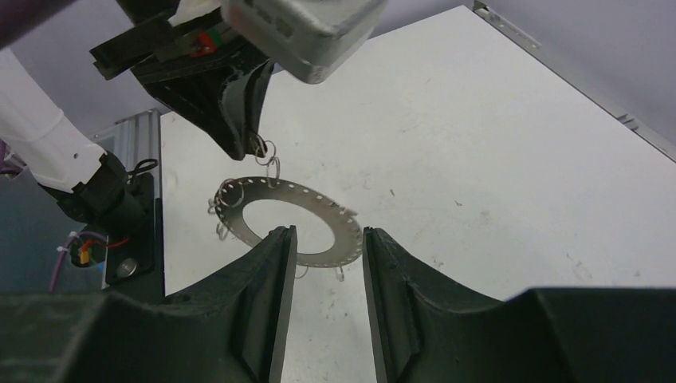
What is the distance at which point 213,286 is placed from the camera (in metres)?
0.081

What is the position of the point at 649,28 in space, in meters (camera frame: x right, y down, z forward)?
(0.429, -0.222, 0.468)

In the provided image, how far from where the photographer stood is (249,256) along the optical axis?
0.102 meters

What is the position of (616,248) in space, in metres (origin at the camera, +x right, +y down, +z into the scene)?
(0.331, 0.068, 0.403)

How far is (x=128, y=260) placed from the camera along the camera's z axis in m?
0.505

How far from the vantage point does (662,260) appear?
1.268 ft

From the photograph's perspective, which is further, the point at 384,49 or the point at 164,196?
the point at 384,49

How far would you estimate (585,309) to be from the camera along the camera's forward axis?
3.3 centimetres

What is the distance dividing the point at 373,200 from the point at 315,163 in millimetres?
123

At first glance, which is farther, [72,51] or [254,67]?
[72,51]

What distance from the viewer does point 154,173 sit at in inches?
24.31

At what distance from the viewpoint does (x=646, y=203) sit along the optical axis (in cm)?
42.9

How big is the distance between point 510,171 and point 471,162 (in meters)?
0.055

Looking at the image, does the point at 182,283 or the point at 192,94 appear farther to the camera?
the point at 182,283

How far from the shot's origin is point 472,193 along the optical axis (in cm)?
48.0

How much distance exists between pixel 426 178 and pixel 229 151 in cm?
34.1

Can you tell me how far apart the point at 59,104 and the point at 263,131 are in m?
0.404
